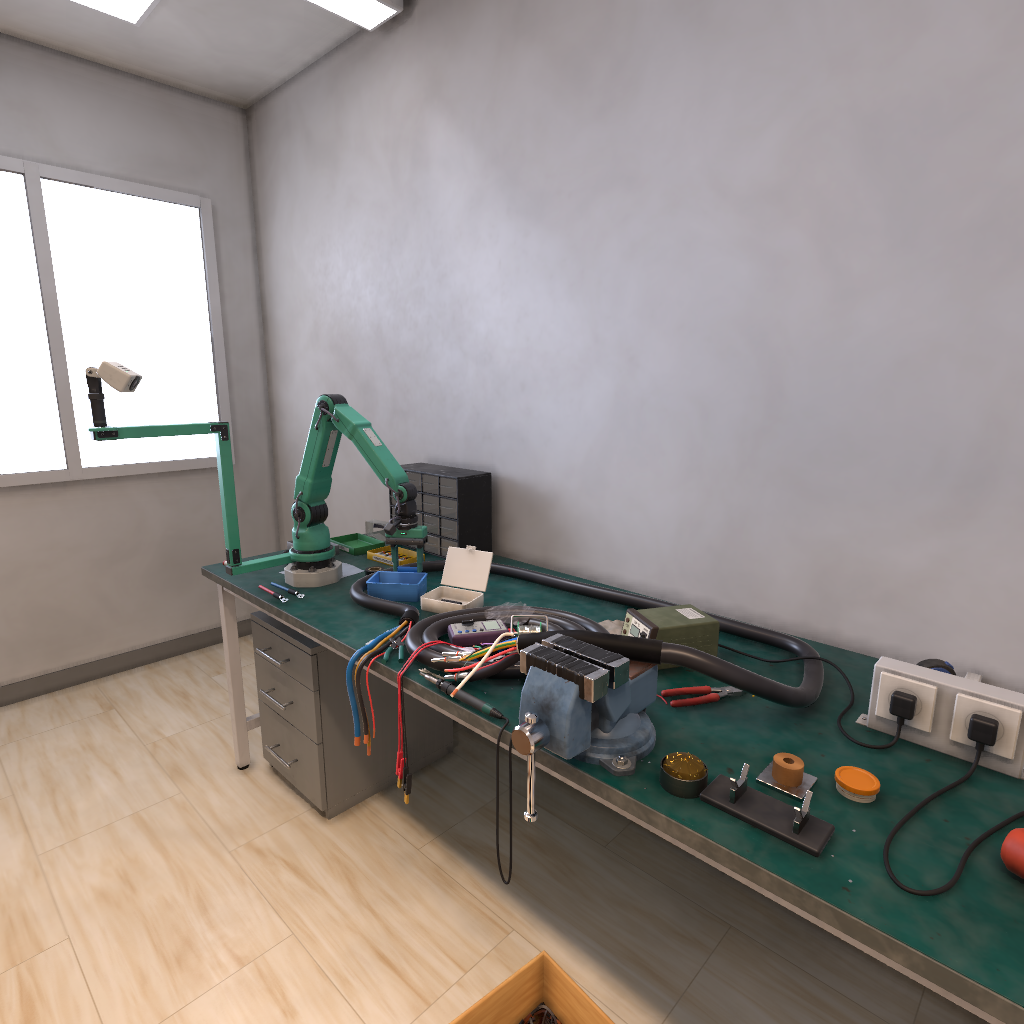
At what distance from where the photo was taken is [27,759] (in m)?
2.30

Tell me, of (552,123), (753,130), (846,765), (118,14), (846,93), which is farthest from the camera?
(118,14)

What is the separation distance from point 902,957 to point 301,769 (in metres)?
1.78

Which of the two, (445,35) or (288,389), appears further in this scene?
(288,389)

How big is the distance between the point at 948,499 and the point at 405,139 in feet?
6.95

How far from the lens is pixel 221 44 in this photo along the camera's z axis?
2457 mm

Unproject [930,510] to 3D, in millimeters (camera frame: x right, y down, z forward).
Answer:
(888, -3, 1305)

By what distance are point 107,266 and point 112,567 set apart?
136.5 cm

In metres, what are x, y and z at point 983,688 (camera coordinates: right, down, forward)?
(0.770, 0.288, 1.005)

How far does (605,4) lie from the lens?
5.395 feet

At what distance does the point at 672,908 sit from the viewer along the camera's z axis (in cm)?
165.4

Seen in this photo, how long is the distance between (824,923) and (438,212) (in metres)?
2.24

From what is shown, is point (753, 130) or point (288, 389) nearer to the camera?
point (753, 130)

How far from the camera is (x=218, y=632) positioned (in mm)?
3308

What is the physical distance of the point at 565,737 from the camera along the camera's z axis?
93.3cm

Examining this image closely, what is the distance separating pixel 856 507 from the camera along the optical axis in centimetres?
140.3

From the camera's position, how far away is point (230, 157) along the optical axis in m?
3.02

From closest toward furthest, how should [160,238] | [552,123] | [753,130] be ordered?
[753,130] → [552,123] → [160,238]

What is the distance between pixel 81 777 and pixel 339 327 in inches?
79.16

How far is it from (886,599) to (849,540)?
151 mm

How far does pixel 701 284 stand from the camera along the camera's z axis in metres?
1.58

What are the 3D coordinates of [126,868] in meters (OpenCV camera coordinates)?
(-1.119, 1.035, 1.787)

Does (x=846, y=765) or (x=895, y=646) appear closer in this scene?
(x=846, y=765)
